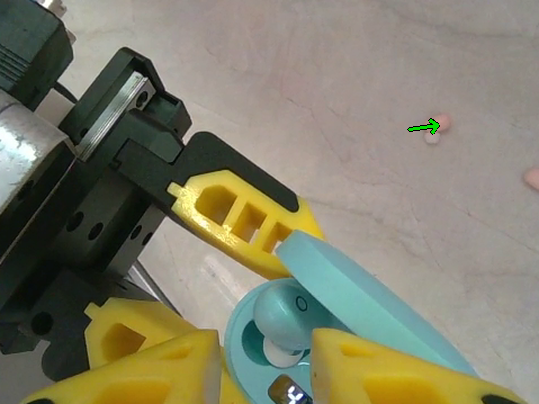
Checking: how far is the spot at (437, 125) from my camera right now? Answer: 37 cm
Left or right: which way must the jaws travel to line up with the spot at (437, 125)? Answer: right
